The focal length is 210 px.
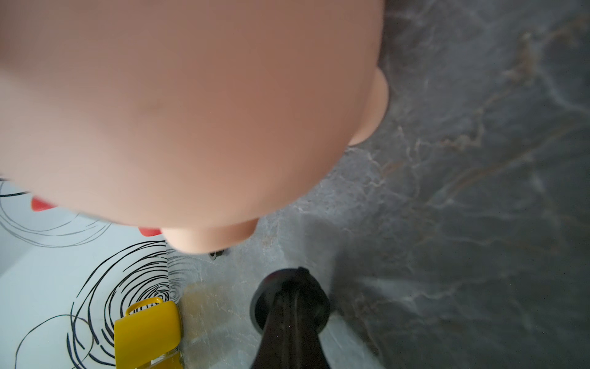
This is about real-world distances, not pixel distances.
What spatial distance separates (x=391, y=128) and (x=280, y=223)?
78 millimetres

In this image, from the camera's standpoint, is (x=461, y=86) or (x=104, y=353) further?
(x=104, y=353)

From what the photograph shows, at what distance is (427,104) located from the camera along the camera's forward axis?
0.202ft

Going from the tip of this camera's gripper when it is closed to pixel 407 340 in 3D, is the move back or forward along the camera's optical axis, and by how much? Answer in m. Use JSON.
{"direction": "back", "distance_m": 0.024}

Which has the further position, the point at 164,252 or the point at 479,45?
the point at 164,252

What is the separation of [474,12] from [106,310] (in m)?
0.719

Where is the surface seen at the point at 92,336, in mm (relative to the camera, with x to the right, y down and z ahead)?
(-448, 326, 471)

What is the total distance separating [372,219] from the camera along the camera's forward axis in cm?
7.8

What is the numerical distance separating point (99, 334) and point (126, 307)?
0.065 metres

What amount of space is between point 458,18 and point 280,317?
102 mm

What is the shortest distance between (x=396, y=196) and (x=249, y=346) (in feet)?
0.555

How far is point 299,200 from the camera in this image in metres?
0.110

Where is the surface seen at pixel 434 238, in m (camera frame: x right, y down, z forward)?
(0.044, 0.015, 0.063)

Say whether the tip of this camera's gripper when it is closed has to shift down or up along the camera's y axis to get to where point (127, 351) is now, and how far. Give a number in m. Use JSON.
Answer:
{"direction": "down", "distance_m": 0.208}

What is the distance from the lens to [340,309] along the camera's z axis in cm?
9.3

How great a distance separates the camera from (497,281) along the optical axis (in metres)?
0.052

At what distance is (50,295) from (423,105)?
699 millimetres

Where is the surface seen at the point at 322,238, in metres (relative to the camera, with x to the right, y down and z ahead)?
(0.016, 0.024, 0.098)

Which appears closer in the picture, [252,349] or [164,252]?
[252,349]

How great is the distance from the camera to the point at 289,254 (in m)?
0.119

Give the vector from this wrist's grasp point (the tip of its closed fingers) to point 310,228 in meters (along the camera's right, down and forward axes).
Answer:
(0.006, -0.030, 0.010)

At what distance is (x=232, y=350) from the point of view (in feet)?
0.650

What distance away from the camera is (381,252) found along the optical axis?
0.249ft

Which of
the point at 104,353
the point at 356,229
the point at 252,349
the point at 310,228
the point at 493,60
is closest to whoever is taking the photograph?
the point at 493,60

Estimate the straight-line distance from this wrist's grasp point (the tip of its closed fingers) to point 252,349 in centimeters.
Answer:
10.7

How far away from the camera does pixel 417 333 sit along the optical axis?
0.223ft

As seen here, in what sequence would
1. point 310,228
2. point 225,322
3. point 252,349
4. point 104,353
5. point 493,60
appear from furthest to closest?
point 104,353 > point 225,322 > point 252,349 > point 310,228 > point 493,60
